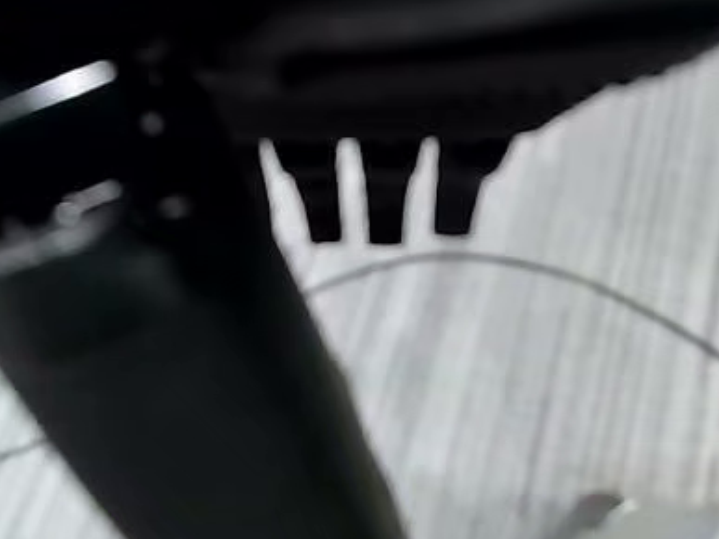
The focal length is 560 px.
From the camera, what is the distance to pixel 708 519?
0.293m

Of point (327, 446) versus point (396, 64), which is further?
point (327, 446)

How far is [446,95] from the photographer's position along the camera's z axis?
0.224 ft

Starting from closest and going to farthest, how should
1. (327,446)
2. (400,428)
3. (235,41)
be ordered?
(235,41), (327,446), (400,428)

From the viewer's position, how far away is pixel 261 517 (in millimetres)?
85

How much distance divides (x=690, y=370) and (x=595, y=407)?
0.113m

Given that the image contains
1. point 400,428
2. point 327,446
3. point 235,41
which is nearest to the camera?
point 235,41

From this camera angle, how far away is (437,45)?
0.060 m

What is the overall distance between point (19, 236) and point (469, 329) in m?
0.585

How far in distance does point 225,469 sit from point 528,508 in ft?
1.839

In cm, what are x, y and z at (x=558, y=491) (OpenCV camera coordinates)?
(20.1, 22.3, 56.6)

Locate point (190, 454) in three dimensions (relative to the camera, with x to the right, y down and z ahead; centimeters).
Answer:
(-2.2, 2.4, 7.7)

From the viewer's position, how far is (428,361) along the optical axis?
0.616 m

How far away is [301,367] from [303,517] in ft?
0.082

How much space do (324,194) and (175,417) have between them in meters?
0.061

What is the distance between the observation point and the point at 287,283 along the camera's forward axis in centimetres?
7.8

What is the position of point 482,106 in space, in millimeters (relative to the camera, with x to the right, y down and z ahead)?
(16, -21, 70)

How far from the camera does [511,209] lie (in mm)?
662

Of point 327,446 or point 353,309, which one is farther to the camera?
point 353,309

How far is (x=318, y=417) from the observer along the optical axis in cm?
8.4

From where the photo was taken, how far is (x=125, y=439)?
0.243ft

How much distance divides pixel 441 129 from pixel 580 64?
2.0cm

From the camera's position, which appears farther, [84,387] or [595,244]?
[595,244]
